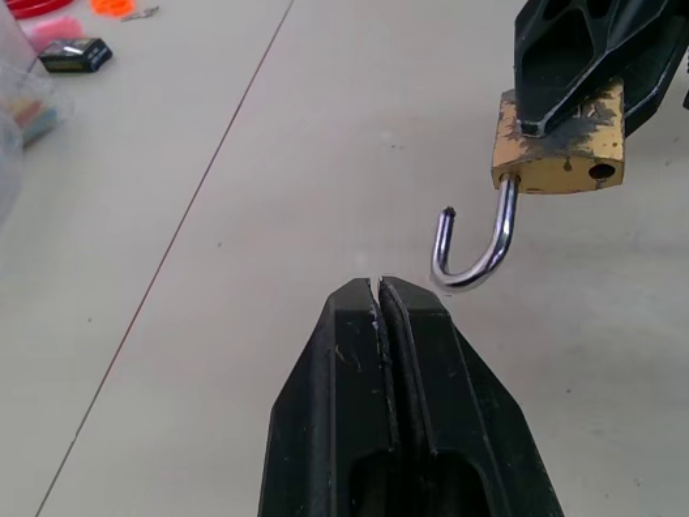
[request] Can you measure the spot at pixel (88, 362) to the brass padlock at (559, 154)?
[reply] 0.205 m
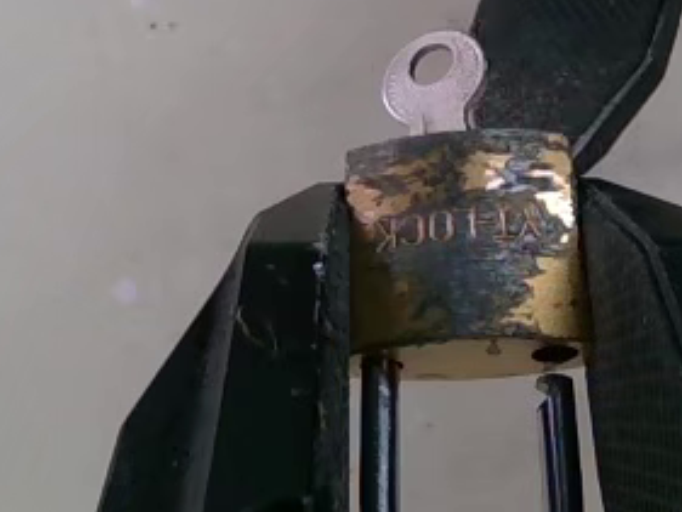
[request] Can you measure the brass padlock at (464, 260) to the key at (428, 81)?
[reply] 0.026 m
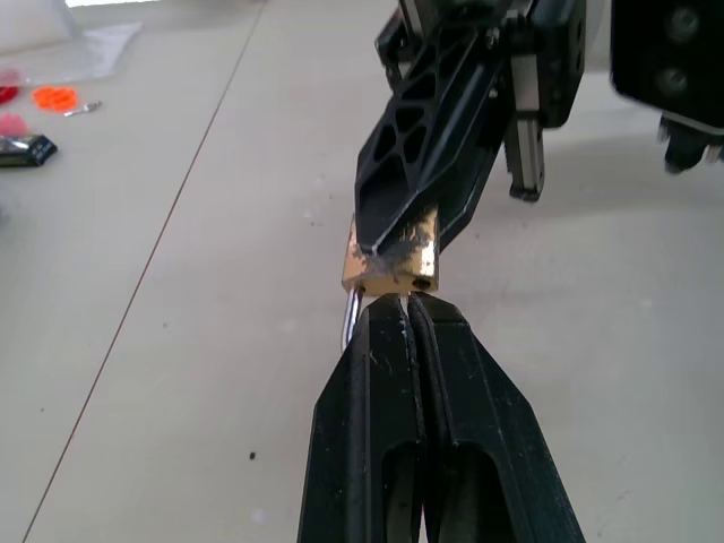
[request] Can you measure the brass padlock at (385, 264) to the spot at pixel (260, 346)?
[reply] 0.146 m
